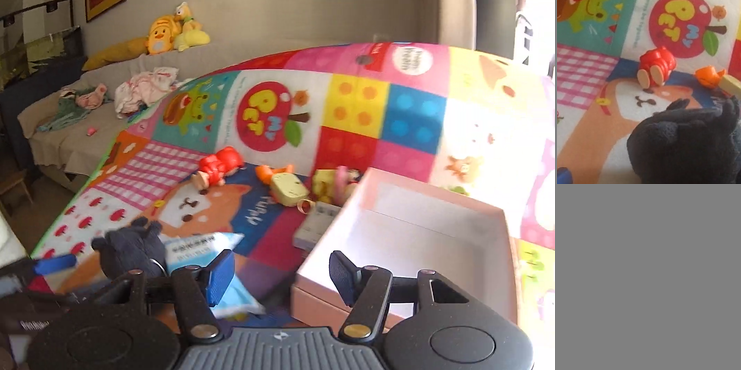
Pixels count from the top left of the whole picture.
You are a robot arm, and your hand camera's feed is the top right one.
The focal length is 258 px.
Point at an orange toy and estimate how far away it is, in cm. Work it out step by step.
Pixel: (707, 76)
Edges: (695, 72), (719, 80)
Span in the image = √((719 − 695)² + (80 − 72)²) = 25 px
Physical span ≈ 4.0 cm
Distance = focal length × physical span / span in the image = 258 × 4.0 / 25 = 41.3 cm
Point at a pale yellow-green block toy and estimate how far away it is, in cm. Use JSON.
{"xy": [737, 87], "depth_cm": 36.5}
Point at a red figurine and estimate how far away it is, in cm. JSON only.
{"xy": [655, 68], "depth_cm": 33.9}
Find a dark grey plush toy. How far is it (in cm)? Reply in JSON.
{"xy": [688, 152], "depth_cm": 16.5}
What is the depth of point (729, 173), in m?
0.163
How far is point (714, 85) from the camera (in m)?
0.396
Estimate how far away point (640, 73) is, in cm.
34.7
